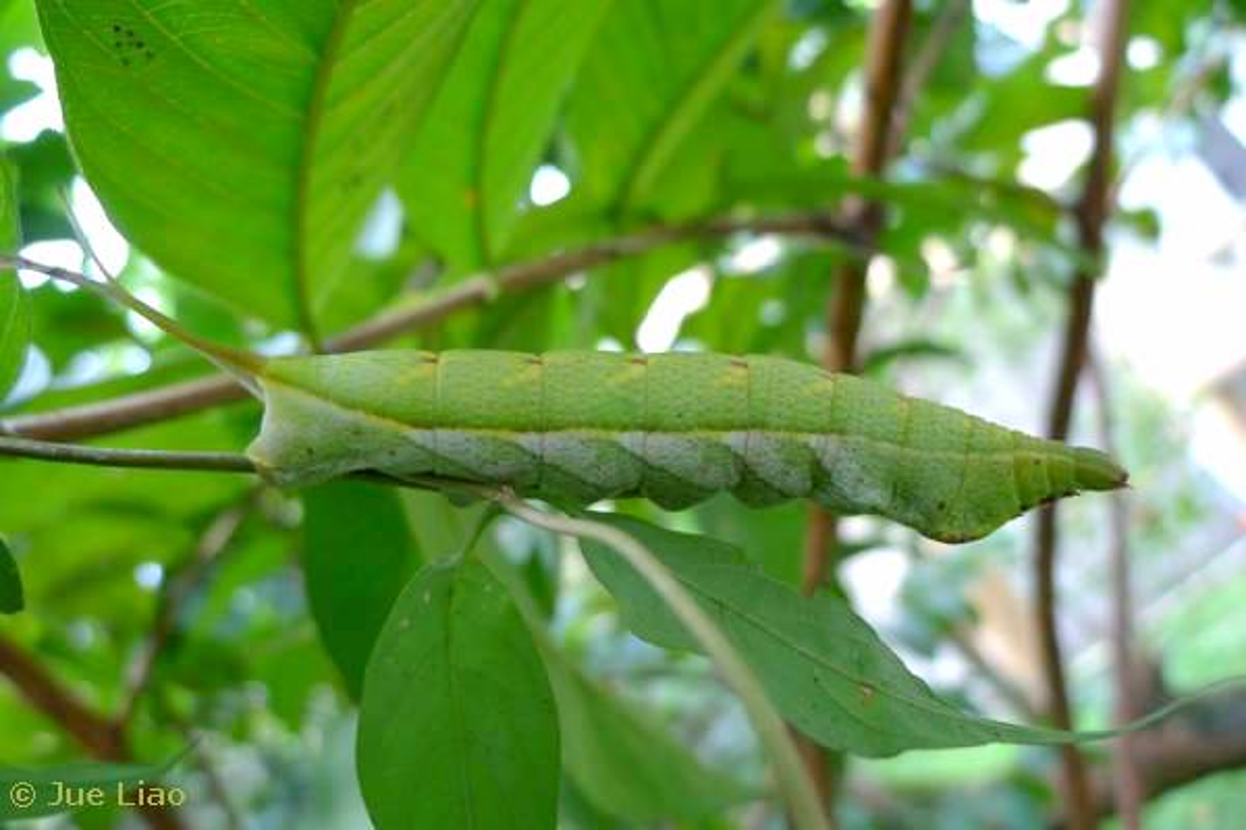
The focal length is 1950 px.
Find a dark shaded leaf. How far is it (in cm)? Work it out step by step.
Pixel: (354, 567)
Endpoints: (351, 696), (358, 482)
Size in pixels = sqrt((358 - 351)^2 + (696 - 482)^2) = 214 px
True size ≈ 2.1 cm
Depth = focal length * true size / size in pixels = 1950 * 2.1 / 214 = 19.1 cm
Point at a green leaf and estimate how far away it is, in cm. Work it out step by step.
Pixel: (800, 650)
Endpoints: (588, 542), (1066, 741)
Size in pixels = sqrt((1066 - 588)^2 + (741 - 542)^2) = 518 px
True size ≈ 4.0 cm
Depth = focal length * true size / size in pixels = 1950 * 4.0 / 518 = 15.1 cm
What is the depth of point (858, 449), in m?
0.179
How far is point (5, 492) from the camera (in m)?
0.246
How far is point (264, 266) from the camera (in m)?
0.201
